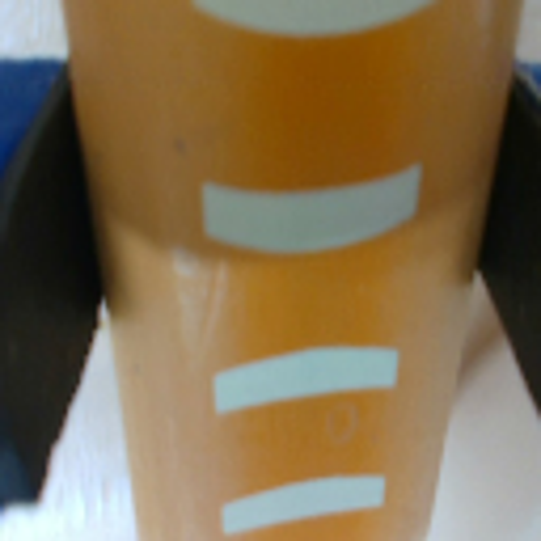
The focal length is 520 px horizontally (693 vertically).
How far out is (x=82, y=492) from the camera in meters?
0.14

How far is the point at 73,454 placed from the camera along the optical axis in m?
0.14

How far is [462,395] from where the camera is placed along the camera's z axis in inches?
5.96

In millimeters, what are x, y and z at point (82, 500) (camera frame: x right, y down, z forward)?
(-51, 47, 142)

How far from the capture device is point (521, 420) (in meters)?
0.16

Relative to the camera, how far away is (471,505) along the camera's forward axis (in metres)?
0.17

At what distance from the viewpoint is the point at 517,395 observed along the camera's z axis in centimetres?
15.5

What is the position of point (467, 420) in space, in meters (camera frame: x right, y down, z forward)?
(0.058, 0.034, 0.156)

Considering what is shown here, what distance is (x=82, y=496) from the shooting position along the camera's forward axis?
0.14 metres

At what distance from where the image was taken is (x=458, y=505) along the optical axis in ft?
0.56

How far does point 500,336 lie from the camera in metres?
0.14

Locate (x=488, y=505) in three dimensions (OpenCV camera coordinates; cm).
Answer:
(7.0, 5.7, 17.1)
